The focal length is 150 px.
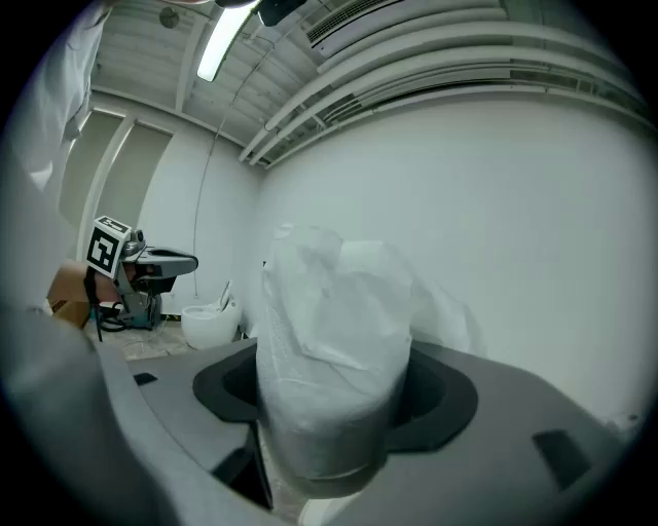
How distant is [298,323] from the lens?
7.0 cm

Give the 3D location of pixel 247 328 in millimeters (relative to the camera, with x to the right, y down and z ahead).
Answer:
(-1106, 912, 1832)

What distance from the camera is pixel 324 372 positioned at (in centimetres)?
6.5

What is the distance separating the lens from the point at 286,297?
7.5 cm

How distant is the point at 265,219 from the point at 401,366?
2.216 m

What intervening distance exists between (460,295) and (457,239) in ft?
0.848

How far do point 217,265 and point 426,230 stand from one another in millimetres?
2556

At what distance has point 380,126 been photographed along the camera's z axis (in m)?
1.021

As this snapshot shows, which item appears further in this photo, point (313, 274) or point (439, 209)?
point (439, 209)

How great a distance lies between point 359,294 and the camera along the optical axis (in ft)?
0.242

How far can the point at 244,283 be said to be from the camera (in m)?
2.108

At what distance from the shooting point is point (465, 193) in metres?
0.602

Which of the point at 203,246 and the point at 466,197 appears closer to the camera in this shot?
the point at 466,197

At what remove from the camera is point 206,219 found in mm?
1865

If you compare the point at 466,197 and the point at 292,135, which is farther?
the point at 292,135

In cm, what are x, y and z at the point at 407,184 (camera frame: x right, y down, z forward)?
(46.5, -45.5, 82.3)

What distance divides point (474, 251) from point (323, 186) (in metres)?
1.225

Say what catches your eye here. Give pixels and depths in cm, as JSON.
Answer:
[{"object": "roll", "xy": [334, 330], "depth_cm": 7.0}]
